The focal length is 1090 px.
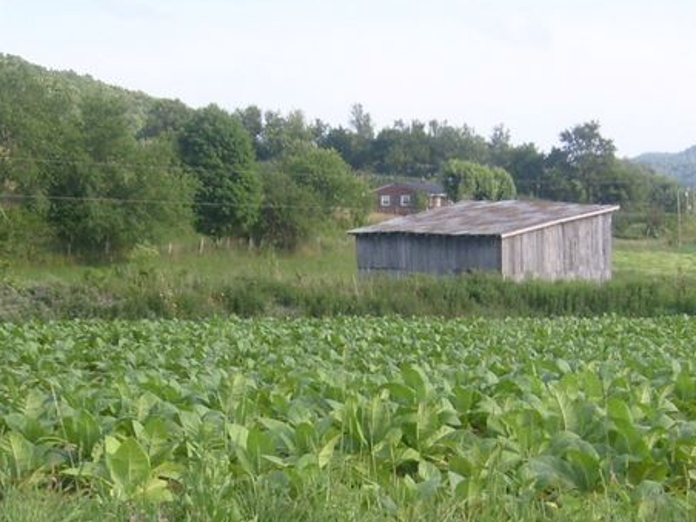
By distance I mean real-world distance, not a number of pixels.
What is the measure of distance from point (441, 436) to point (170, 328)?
12.8 metres

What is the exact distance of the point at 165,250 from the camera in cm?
5298

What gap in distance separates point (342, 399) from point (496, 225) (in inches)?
1343

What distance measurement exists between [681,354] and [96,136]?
42.8m

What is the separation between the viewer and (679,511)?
13.8 ft

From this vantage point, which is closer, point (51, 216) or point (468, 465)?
point (468, 465)

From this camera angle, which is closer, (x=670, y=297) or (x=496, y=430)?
(x=496, y=430)

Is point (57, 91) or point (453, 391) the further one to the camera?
point (57, 91)

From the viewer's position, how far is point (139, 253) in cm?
5084

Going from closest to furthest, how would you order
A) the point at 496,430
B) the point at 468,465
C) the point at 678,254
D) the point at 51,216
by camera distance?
the point at 468,465 → the point at 496,430 → the point at 51,216 → the point at 678,254

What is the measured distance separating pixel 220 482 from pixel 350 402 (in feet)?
4.98

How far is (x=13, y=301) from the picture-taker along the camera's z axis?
91.5ft

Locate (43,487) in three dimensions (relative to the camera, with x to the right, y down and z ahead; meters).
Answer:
(-1.47, 1.09, 5.37)

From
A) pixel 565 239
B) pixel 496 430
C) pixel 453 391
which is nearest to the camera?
pixel 496 430

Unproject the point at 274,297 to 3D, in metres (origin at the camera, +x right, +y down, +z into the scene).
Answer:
(-2.05, 1.04, 30.90)

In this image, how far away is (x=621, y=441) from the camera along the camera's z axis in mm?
5393

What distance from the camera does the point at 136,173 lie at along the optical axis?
50.9 m

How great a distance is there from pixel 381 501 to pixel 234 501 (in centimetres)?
59

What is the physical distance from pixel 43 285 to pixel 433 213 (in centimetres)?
2071

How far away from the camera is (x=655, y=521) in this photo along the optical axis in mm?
4114

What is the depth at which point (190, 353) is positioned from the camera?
13204 mm

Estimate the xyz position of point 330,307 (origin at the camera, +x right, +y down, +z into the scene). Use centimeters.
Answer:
(-48, 127, 3015)

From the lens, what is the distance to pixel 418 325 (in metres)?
19.2
